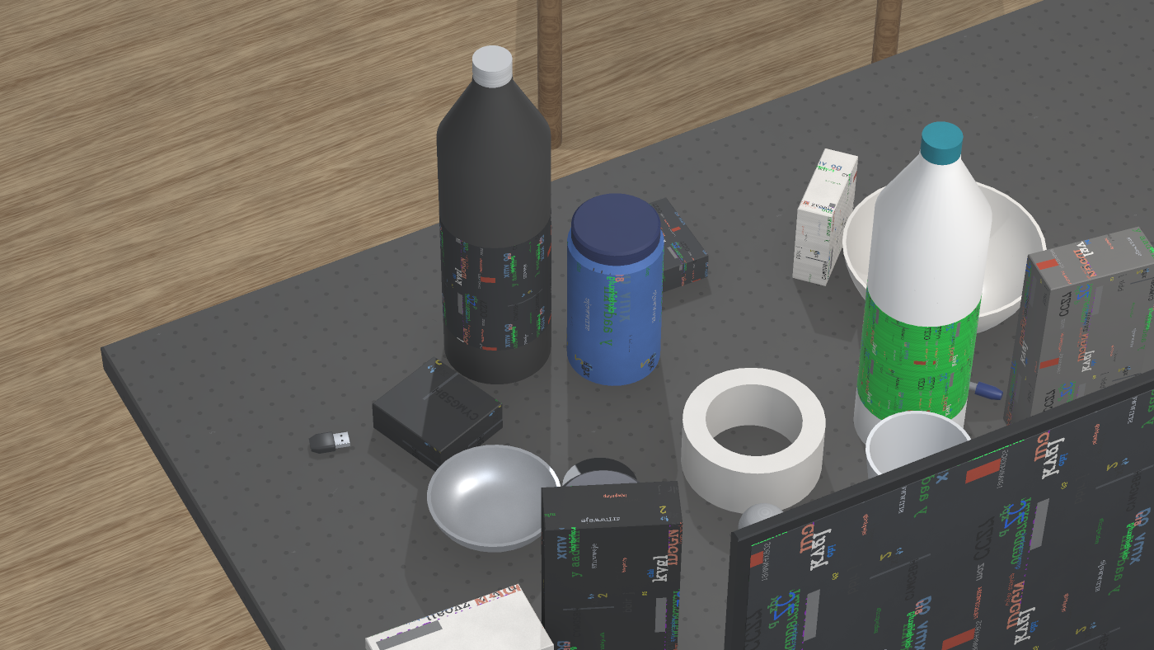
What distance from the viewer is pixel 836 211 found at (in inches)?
102.12

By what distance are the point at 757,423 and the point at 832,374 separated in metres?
0.084

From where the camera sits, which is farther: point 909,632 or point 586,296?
point 586,296

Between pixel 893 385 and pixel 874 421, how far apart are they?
0.052m

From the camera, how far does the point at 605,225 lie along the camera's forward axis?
2468mm

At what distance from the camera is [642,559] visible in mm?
2247

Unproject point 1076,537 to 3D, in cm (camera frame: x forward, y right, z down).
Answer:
(196.5, 31.1, 13.2)

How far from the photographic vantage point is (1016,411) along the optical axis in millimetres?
2500

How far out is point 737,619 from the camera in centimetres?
185.1

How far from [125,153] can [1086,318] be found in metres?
1.567

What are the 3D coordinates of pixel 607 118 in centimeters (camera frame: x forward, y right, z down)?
(371.5, 3.5, -24.3)

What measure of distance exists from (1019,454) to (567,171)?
5.964ft

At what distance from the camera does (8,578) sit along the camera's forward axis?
3227 millimetres

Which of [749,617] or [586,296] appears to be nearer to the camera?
[749,617]

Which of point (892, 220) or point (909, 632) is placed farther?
point (892, 220)

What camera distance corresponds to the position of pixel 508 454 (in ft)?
8.116

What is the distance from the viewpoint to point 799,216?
2591mm
